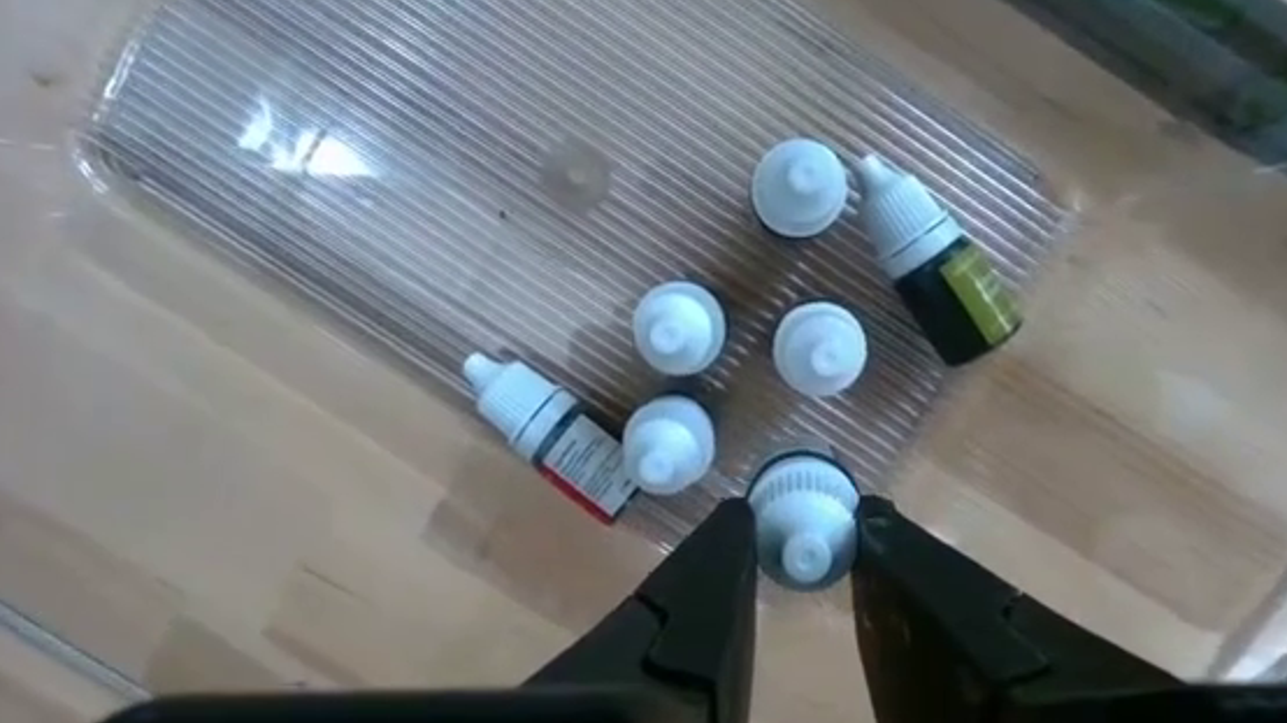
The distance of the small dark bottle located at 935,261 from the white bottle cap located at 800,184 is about four centimetres.
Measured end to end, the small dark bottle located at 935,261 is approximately five centimetres.
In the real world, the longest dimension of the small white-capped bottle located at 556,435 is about five centimetres.
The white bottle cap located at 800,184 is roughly two centimetres across.
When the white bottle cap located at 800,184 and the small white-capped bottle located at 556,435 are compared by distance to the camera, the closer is the white bottle cap.
